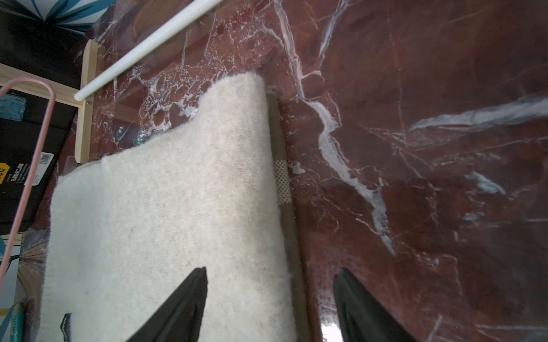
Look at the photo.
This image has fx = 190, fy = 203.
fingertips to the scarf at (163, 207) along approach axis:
3.6 in
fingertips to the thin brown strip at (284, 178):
2.8 in
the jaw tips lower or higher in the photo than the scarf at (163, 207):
lower
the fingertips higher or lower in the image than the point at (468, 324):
higher
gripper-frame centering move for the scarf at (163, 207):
left 4.2 in / down 1.2 in
